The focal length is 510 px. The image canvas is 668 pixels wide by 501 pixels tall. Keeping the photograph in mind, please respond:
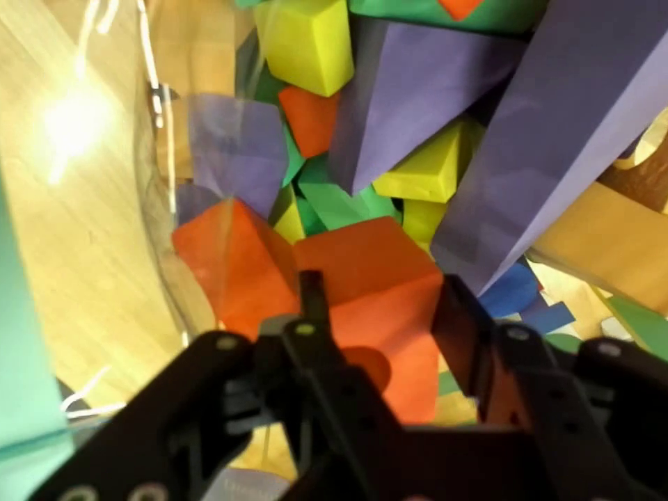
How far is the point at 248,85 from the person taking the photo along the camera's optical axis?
22.8 cm

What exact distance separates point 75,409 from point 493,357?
42.5 cm

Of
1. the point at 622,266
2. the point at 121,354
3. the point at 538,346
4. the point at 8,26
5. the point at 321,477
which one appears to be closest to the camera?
the point at 321,477

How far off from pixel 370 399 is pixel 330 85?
164mm

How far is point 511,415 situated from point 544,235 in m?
0.150

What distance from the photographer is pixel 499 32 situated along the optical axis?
22.1cm

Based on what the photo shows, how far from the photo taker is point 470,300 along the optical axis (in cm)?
14.9

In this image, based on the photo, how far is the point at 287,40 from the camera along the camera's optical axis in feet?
0.707

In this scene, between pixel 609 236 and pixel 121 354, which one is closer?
pixel 609 236

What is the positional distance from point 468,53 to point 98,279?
29.6 cm

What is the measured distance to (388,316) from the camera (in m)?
0.159

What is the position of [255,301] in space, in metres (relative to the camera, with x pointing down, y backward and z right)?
(0.018, -0.176, -0.028)

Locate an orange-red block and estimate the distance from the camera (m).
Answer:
(380, 321), 0.159 m

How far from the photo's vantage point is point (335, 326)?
154mm

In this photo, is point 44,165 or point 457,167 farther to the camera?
point 44,165

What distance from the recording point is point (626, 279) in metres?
0.223

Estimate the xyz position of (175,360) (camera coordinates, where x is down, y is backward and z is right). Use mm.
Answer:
(24, -107, -34)

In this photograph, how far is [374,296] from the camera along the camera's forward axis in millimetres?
154
